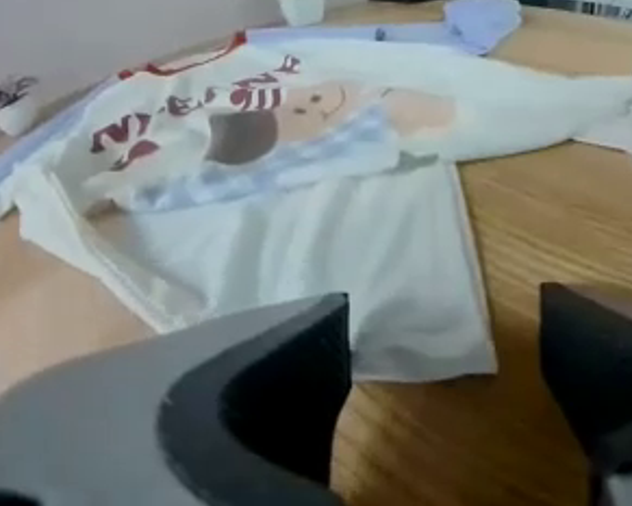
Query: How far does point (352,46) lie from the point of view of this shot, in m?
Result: Roughly 0.295 metres.
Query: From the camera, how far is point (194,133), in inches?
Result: Roughly 9.3 inches.
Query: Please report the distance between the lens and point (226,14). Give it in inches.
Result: Roughly 20.6 inches.
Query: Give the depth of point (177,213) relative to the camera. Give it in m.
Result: Roughly 0.177 metres.
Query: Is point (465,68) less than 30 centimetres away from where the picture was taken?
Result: Yes.
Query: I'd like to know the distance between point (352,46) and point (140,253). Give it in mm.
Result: Roughly 273 millimetres.
